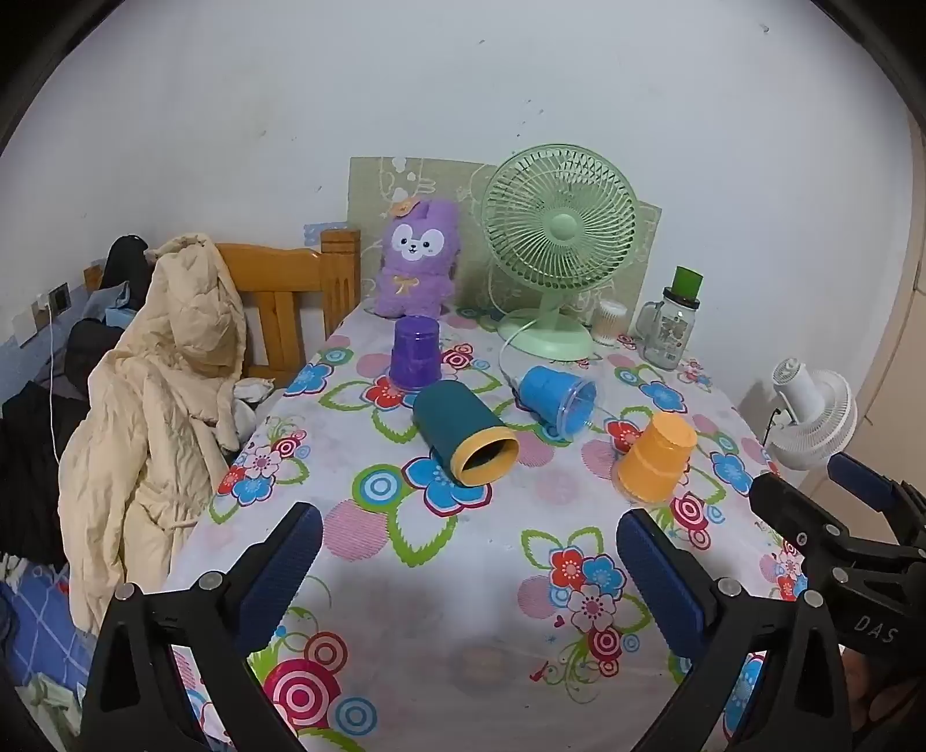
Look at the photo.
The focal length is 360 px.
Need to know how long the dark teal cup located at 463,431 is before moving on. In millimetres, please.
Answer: approximately 115 mm
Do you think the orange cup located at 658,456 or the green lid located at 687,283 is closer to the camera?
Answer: the orange cup
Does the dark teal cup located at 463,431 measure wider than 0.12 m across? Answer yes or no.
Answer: no
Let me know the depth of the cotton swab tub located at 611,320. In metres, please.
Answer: approximately 0.609 m
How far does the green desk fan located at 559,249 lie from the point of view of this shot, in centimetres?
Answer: approximately 42.0 cm
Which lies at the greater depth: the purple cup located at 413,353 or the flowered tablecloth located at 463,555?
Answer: the purple cup
